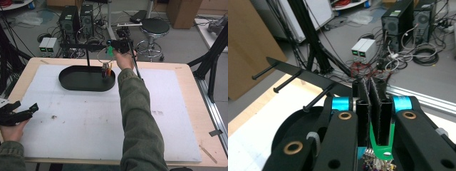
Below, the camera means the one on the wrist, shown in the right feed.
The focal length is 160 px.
Estimate depth: the spot at (x=228, y=24). It's about 4.8 ft away.
is the spot at (x=423, y=21) closer than 2 ft to the camera No.
What's the depth of the spot at (x=251, y=8) in this frame? Looks like 5.1 ft.
